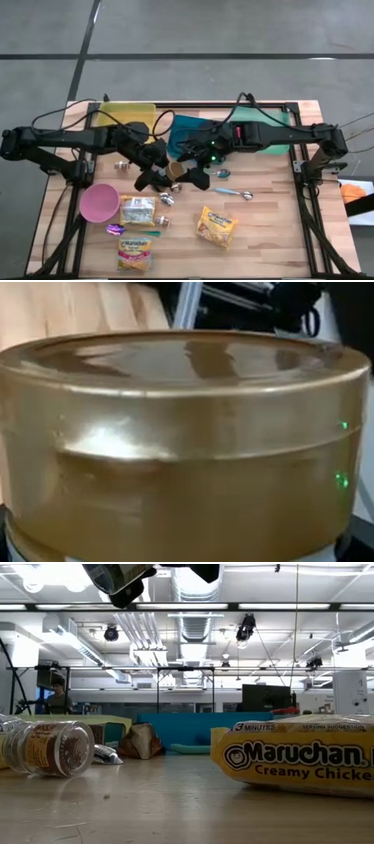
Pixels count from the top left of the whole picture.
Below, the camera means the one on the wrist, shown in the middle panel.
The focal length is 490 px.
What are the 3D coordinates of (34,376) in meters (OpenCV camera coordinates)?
(-0.019, -0.006, 0.058)

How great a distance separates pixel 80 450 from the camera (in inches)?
2.24

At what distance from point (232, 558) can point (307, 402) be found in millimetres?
21

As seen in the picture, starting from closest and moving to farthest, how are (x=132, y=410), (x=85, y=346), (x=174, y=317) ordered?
(x=132, y=410) < (x=85, y=346) < (x=174, y=317)

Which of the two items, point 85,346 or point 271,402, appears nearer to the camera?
point 271,402

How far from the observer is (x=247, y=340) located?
8.9cm

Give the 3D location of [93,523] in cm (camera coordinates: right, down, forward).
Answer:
(-1.2, 1.3, 6.0)

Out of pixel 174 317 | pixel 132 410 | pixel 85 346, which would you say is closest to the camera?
pixel 132 410

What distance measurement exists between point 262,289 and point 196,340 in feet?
2.547

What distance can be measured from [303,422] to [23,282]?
0.542 m

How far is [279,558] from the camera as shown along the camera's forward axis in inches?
2.54

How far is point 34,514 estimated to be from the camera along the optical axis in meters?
0.064

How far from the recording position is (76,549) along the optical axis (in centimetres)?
6.2

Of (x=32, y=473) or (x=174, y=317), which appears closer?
(x=32, y=473)

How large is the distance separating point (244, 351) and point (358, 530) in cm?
3.9

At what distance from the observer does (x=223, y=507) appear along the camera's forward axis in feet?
0.194

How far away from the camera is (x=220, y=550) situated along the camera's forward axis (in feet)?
0.199

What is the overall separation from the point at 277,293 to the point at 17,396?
79.8cm

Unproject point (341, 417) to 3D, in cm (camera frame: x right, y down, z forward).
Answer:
(1.9, -0.1, 6.4)

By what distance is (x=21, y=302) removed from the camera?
1.701 ft

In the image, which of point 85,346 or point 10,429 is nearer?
point 10,429

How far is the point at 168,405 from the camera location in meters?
0.054
